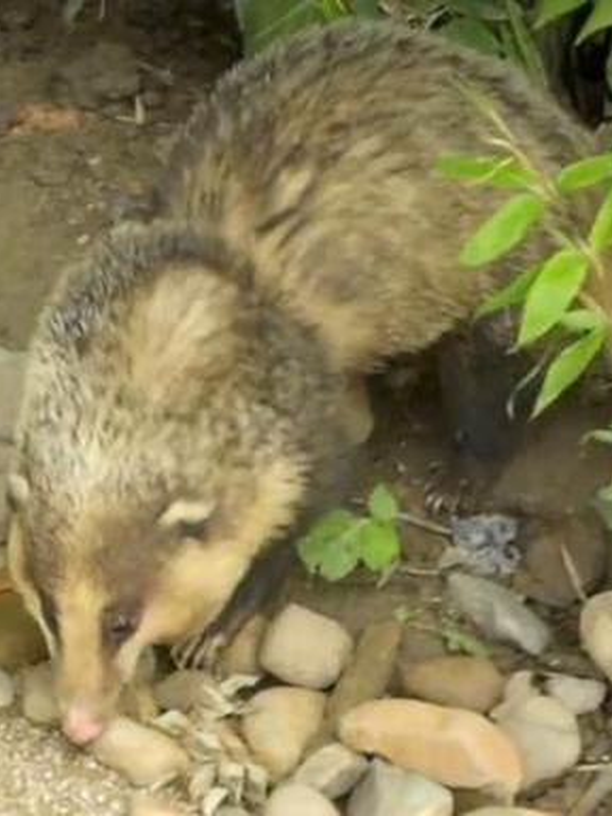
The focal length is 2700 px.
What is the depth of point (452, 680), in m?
4.340
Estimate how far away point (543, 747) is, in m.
4.242
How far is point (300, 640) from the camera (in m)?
4.383
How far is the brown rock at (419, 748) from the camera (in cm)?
413.7
